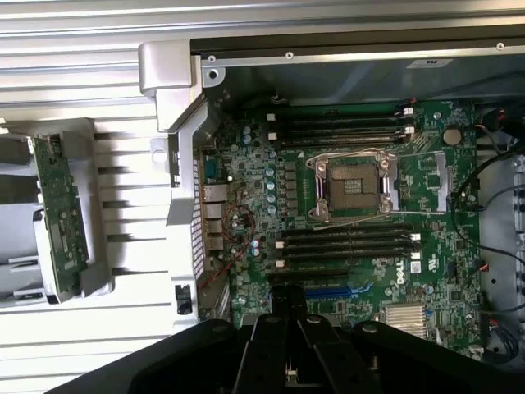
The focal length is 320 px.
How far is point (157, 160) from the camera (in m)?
0.224
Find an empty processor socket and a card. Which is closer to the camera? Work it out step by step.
Empty processor socket: at (350, 181), depth ≈ 35.9 cm
Card: at (60, 213), depth ≈ 31.4 cm
Depths: 31.4 < 35.9
Answer: card
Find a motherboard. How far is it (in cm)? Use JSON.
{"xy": [246, 164], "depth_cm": 35.9}
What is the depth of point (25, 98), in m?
0.374
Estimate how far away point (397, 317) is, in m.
0.359
